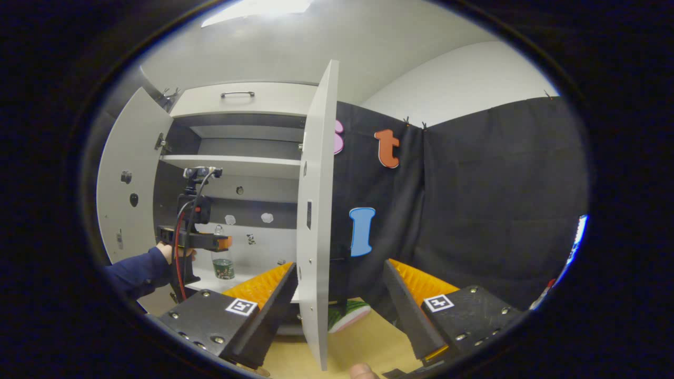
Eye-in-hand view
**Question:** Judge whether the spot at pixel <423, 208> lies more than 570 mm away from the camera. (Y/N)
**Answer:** Y.

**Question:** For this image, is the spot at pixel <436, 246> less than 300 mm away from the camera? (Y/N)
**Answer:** N.

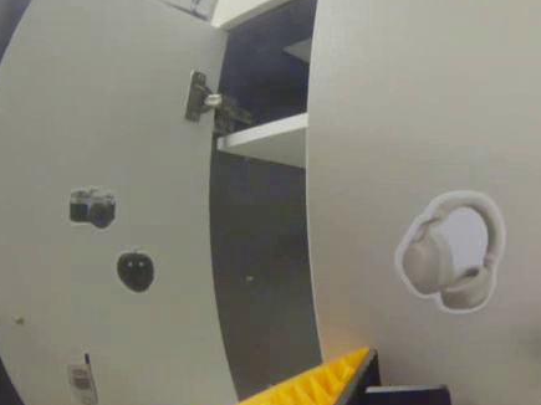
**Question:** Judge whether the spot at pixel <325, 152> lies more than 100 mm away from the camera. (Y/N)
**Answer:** Y.

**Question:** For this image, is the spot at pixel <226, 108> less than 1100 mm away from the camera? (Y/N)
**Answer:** Y.

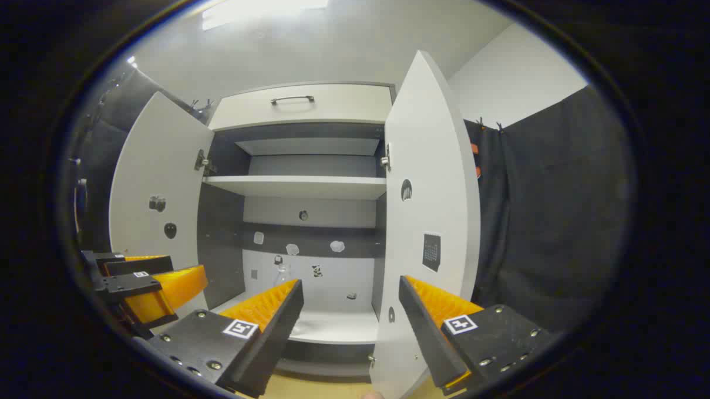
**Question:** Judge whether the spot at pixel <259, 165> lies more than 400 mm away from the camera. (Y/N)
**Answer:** Y.

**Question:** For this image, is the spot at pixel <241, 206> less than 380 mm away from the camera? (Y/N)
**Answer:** N.

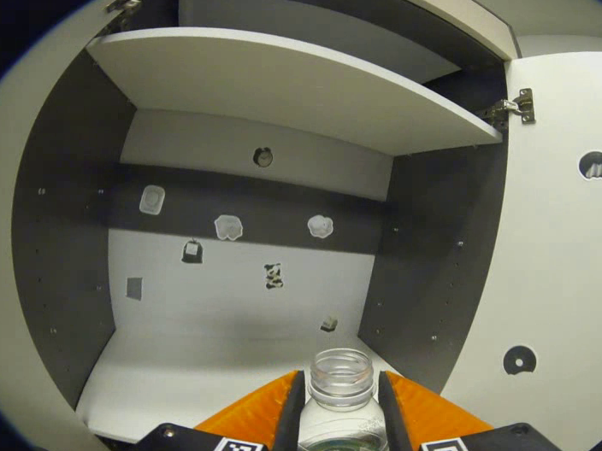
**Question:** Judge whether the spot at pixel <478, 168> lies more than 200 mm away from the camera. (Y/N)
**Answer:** Y.

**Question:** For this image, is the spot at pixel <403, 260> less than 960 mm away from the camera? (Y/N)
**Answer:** Y.

